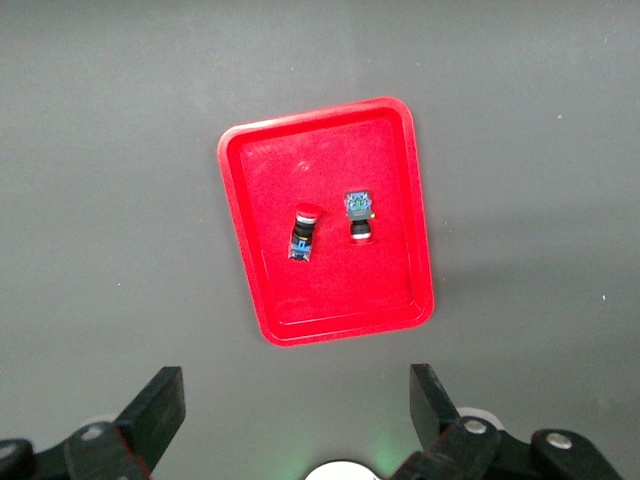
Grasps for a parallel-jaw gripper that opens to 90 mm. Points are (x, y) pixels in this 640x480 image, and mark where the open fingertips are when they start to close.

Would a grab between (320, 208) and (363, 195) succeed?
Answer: No

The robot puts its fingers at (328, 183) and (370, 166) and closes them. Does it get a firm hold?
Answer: No

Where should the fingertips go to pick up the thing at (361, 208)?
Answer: [[340, 219], [379, 211]]

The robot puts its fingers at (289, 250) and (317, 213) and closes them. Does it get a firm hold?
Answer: No

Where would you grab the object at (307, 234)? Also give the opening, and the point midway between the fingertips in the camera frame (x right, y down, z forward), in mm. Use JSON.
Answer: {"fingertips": [[287, 227], [320, 235]], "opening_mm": 50, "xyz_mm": [-28, -18, 568]}

